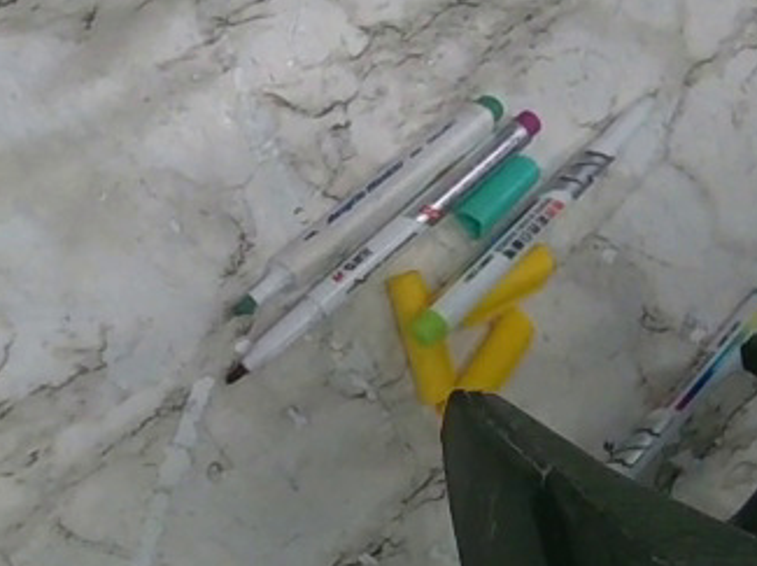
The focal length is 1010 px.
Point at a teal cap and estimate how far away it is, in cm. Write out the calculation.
Pixel: (501, 192)
Opposite edges: (462, 227), (535, 162)
Span in the image = √((535 − 462)² + (227 − 162)²) = 98 px
Physical span ≈ 3.3 cm
Depth = focal length × physical span / span in the image = 1010 × 3.3 / 98 = 34.0 cm
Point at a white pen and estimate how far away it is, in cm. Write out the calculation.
Pixel: (322, 299)
Opposite edges: (227, 381), (535, 117)
Span in the image = √((535 − 227)² + (381 − 117)²) = 406 px
Physical span ≈ 13.4 cm
Depth = focal length × physical span / span in the image = 1010 × 13.4 / 406 = 33.3 cm
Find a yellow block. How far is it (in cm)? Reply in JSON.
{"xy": [432, 357], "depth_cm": 31.8}
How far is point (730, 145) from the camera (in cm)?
36.5
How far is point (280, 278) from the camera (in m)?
0.306
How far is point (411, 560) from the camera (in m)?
0.322
